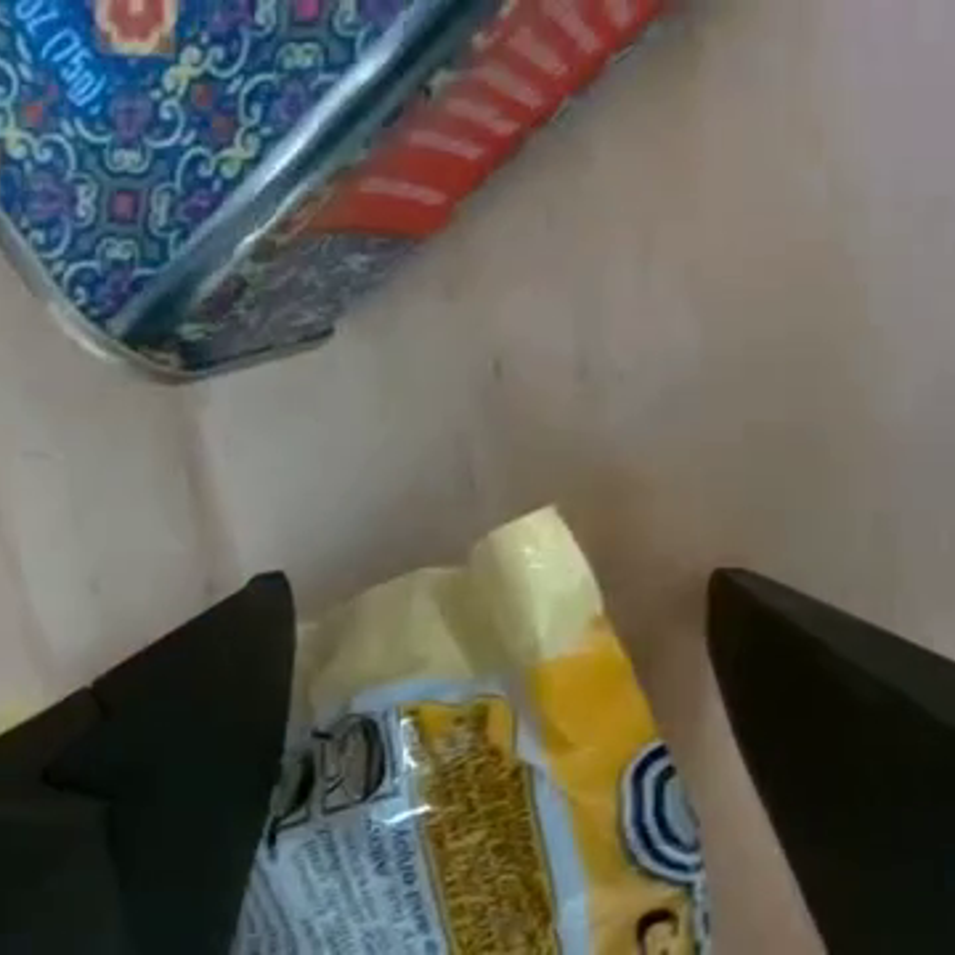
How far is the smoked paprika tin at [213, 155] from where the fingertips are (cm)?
6.6
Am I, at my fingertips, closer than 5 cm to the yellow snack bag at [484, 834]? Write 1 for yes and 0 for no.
1
